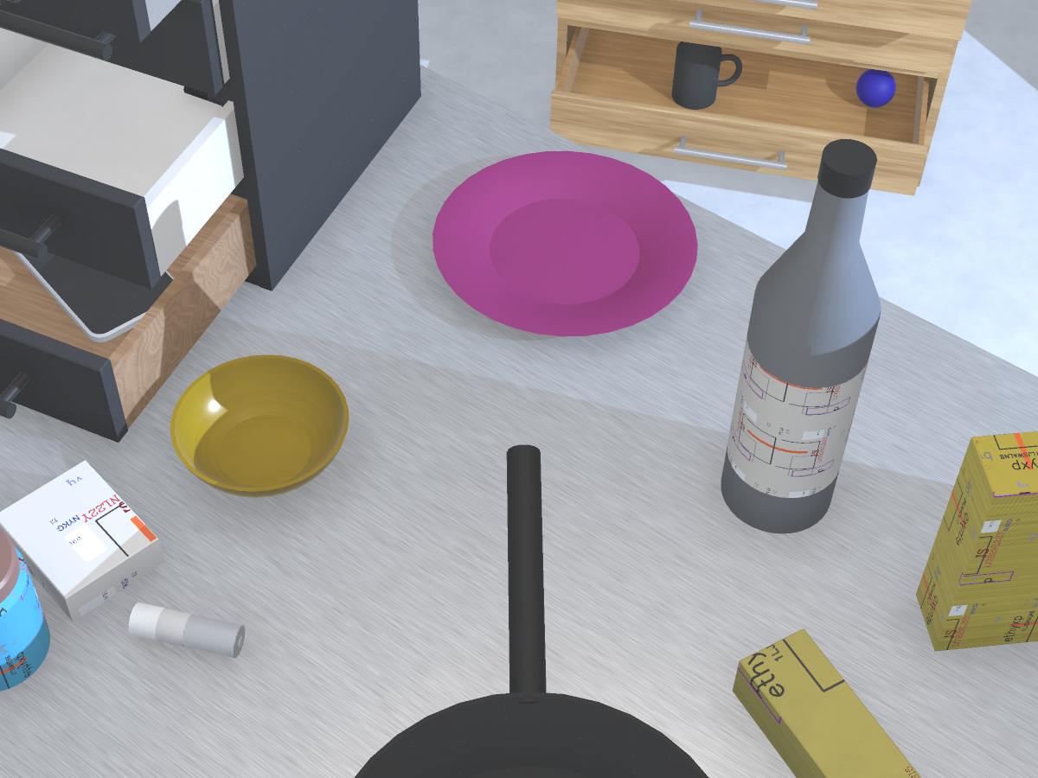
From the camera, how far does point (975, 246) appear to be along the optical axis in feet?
8.52

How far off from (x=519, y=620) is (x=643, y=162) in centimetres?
178.5

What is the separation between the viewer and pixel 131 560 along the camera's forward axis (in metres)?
1.07

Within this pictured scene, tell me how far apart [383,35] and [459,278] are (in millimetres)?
207

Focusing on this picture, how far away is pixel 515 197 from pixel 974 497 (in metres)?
0.49

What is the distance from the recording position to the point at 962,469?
3.237ft

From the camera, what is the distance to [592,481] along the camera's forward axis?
1.15 metres

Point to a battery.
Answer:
(186, 629)

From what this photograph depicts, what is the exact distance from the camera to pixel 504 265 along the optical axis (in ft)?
4.19

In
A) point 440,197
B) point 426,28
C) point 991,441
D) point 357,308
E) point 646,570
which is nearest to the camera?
point 991,441

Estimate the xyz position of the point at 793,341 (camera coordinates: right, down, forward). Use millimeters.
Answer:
(162, -28, 983)

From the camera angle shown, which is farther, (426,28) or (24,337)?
(426,28)

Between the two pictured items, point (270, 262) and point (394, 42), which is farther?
point (394, 42)

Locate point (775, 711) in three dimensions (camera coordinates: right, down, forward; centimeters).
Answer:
(15.3, 19.2, 99.4)

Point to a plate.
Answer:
(565, 243)

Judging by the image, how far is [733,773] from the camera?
100.5 cm

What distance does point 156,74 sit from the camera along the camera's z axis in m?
1.12

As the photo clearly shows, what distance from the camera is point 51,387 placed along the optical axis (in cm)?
113.2

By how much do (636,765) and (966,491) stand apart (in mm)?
253
